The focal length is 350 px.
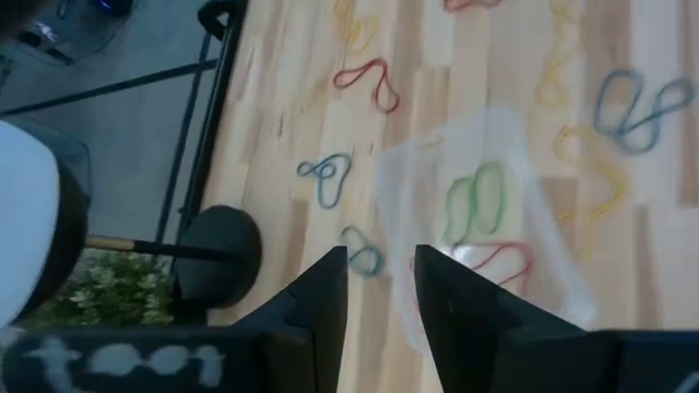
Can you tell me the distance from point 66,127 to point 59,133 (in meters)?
0.12

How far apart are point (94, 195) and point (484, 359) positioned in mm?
2842

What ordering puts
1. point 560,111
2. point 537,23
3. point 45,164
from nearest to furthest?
point 45,164 → point 560,111 → point 537,23

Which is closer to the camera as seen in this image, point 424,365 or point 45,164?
point 45,164

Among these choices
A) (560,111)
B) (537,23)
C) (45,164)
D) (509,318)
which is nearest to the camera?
(509,318)

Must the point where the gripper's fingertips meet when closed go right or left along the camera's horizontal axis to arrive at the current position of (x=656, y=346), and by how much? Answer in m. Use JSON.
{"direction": "right", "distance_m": 0.020}

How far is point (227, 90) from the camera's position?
0.63 m

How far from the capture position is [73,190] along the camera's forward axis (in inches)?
12.55

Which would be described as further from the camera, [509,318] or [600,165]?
[600,165]

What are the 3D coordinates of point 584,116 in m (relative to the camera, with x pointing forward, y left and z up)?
(0.349, -0.232, 0.084)

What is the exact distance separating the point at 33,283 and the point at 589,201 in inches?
19.18

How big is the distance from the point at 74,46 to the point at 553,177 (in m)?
3.81

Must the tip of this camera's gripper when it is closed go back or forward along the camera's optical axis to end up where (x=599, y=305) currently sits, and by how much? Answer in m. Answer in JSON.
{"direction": "forward", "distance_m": 0.198}

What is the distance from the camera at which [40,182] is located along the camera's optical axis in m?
0.29

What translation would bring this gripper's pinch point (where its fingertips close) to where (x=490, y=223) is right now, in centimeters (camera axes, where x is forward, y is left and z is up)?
(25.7, -13.4, -0.5)

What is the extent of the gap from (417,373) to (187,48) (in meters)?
2.46

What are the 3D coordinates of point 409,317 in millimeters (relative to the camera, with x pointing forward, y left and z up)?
(384, -62, -127)

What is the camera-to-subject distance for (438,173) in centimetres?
40.8

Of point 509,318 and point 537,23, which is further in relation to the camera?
point 537,23

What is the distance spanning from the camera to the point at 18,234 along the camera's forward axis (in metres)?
0.28

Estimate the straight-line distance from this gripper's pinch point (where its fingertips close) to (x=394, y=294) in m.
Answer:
0.30

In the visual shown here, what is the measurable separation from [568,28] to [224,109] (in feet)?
1.71

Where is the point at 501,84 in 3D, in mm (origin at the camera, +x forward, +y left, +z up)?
(398, -169, 131)

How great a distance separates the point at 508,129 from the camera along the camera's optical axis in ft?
1.25

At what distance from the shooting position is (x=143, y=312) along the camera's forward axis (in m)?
0.40

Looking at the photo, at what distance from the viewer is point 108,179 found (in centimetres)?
228.7

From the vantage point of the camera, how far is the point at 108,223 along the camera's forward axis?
2158 millimetres
